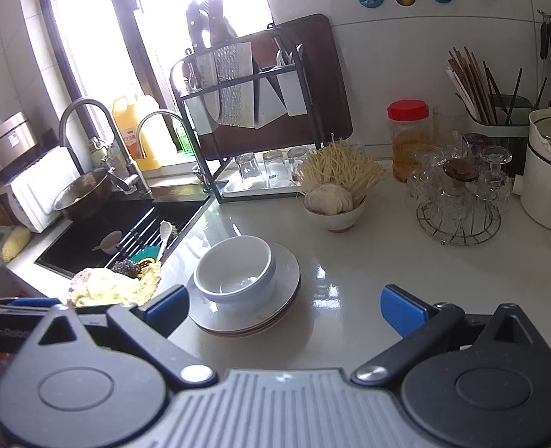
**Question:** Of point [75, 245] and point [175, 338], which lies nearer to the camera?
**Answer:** Point [175, 338].

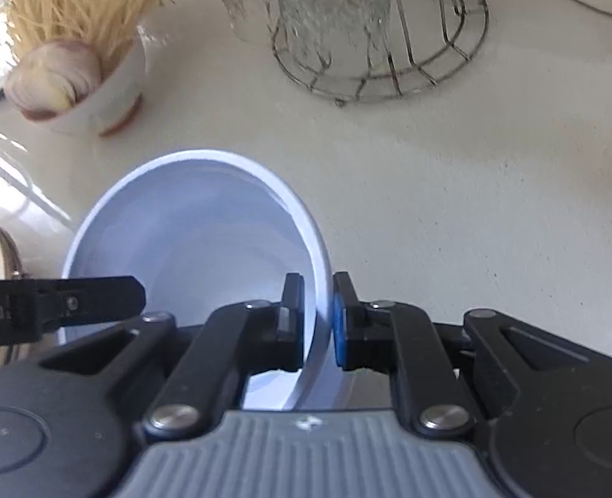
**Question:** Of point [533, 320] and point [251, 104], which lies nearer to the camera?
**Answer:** Point [533, 320].

